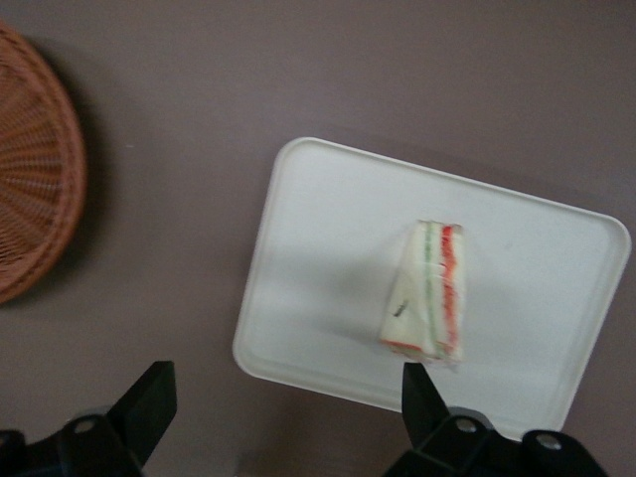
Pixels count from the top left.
The straight-line distance between the sandwich seen at (428,294) and the tray seen at (328,229) is 12.3 cm.
Measured from the camera, the sandwich seen at (428,294) is 35.7 cm away.
Along the camera's viewing axis, the tray seen at (328,229) is 41.0 cm out.
The range from the camera to the surface at (410,222) is 40.7 cm.
Relative to the camera, the surface at (126,139) sits at a depth of 40.1 cm.
